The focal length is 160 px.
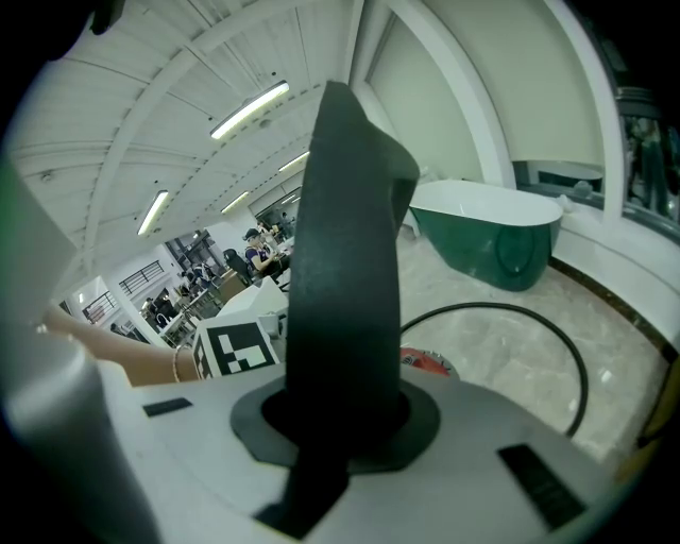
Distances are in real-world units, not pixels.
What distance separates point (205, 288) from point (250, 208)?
10.929ft

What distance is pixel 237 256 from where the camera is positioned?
2284 millimetres

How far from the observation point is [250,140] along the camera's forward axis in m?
2.403

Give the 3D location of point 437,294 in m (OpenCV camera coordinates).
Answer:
(0.746, 0.162, 1.139)

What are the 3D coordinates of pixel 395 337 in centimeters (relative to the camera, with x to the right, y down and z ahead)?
(2.3, 2.6, 6.3)

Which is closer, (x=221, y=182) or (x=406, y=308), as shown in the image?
(x=406, y=308)

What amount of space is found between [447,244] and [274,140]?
420.7 centimetres

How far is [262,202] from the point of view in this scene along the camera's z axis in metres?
5.352

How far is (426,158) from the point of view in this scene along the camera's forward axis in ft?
5.889

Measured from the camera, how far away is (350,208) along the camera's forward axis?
63 mm

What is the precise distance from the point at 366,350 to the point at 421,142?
2667mm

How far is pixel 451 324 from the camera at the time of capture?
889 mm

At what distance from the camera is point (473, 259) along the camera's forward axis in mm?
955

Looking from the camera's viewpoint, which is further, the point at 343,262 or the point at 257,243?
the point at 257,243

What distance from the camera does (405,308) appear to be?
47.22 inches

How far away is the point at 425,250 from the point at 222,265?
23.416 feet

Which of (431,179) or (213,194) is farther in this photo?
(213,194)

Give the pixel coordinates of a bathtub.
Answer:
(495, 239)
